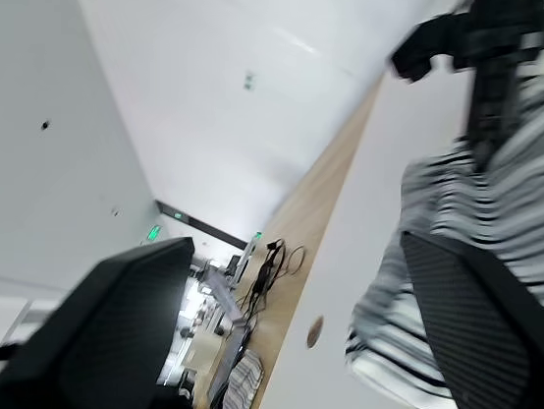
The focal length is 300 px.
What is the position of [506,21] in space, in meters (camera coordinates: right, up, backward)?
(0.169, 0.132, -0.221)

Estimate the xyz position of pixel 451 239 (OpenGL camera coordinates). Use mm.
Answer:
(47, -9, -77)

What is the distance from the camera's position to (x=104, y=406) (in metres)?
0.055

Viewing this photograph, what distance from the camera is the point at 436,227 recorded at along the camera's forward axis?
25.2 centimetres

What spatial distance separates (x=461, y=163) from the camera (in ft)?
0.891

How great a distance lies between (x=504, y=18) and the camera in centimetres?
22.1

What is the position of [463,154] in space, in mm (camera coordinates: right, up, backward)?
(173, 44, -272)

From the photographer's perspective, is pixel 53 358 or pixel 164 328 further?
pixel 164 328

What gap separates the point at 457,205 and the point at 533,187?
0.052 m

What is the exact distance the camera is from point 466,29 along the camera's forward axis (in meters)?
0.238

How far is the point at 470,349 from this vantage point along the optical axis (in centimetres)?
6.2

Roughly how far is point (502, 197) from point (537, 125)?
0.195 ft

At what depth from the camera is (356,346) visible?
0.743 ft

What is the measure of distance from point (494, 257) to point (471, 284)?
0.037 ft

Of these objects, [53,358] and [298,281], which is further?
[298,281]

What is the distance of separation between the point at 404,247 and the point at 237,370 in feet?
2.116

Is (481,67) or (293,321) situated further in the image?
(293,321)

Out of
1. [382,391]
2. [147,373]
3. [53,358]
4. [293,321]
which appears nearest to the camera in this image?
[53,358]

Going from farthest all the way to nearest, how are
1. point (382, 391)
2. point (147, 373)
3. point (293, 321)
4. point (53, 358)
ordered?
point (293, 321) > point (382, 391) > point (147, 373) > point (53, 358)

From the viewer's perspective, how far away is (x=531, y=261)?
192 mm

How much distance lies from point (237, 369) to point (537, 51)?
0.681 m

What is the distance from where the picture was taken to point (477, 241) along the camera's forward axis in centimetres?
22.9

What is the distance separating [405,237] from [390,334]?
0.499 ft
